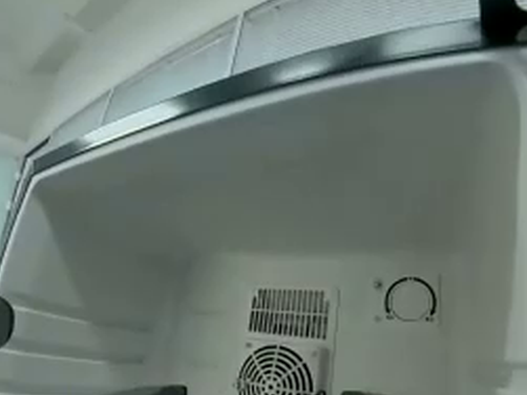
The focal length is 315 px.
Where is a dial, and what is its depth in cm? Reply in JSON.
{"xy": [412, 303], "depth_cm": 26.2}
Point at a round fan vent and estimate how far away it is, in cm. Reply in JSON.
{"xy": [278, 393], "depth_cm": 28.9}
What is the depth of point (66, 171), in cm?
22.8
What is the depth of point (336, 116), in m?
0.137
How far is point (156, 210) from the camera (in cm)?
27.0
